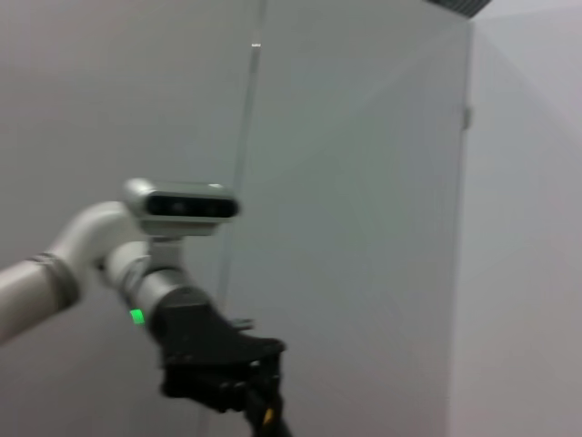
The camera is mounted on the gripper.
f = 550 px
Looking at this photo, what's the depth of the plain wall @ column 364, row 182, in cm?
96.3 centimetres

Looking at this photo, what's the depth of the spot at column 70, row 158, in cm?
79.8 centimetres

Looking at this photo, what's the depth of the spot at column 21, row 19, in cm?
80.2 centimetres

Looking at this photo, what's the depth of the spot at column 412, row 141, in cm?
101.1 centimetres

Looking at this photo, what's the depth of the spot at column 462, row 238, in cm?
100.9 centimetres

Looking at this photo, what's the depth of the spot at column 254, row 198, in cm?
89.0 centimetres

